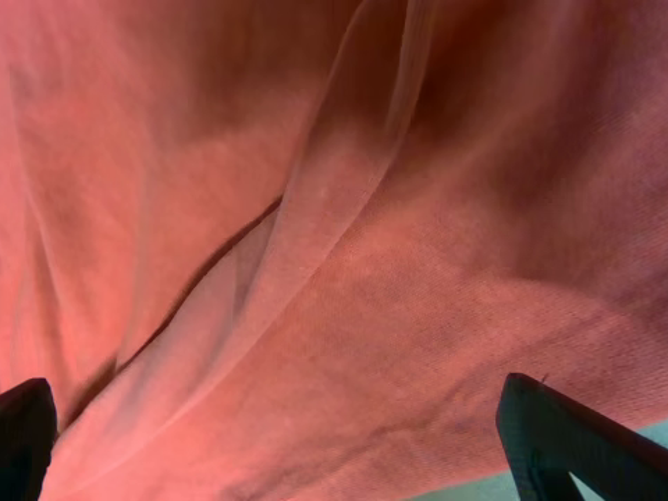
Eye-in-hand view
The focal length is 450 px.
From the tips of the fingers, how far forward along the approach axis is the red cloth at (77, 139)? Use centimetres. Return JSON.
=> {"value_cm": 10.9}
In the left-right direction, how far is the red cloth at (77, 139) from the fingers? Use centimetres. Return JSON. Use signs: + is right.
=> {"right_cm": -7.9}
